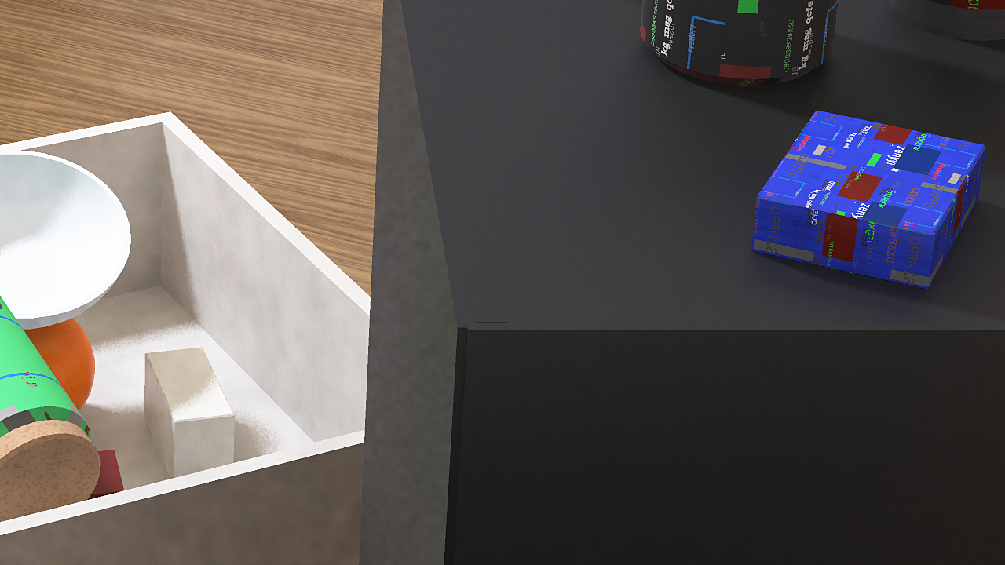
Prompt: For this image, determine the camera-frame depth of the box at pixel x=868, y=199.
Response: roughly 130 cm

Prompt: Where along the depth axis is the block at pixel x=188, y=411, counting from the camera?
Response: roughly 194 cm

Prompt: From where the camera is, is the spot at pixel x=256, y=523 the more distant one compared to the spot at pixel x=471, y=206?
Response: yes

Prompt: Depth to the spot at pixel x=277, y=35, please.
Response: roughly 468 cm

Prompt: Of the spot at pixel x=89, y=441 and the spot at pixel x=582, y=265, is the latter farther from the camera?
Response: no

